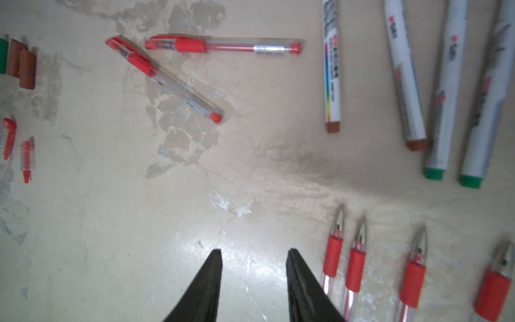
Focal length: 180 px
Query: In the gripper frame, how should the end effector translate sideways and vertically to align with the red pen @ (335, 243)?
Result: 6.5 cm right, then 3.5 cm down
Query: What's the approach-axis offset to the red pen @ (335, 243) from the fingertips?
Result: 4.2 cm
